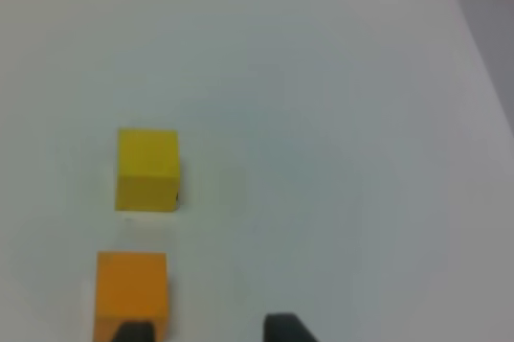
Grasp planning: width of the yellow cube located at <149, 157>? 3.9 cm or so.
